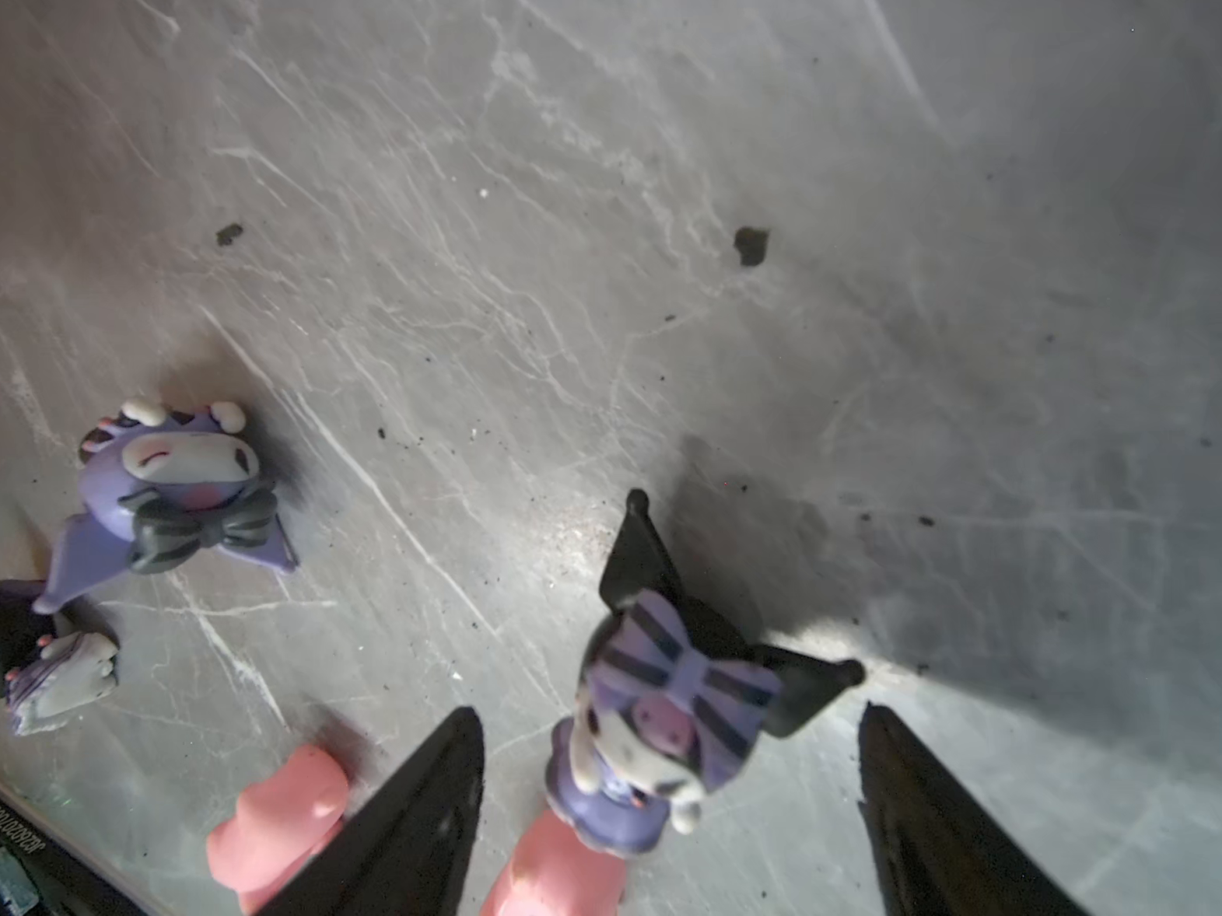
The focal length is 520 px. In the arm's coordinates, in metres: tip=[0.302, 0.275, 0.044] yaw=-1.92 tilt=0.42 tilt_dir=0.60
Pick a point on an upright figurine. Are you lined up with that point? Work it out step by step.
Upright figurine: at (669, 727)
Where the gripper would land: (663, 733)
Gap right in the image ≈ 0.004 m
Gap up in the image ≈ 0.007 m
Image right, in the arm's axes = (cos(yaw), sin(yaw)) = (cos(-1.92), sin(-1.92)) = (-0.342, -0.940)
Image up, in the arm's axes = (-sin(yaw), cos(yaw)) = (0.940, -0.342)
Move = gap right * image right + gap up * image up = 0.004 * (-0.342, -0.940) + 0.007 * (0.940, -0.342) = (0.005, -0.006) m
New position = tip + move = (0.302, 0.275) + (0.005, -0.006) = (0.307, 0.269) m
Distance to move = sqrt(0.005^2 + (-0.006)^2) = 0.008 m
Lined up (within 0.02 m)? 0.008 < 0.02, so yes
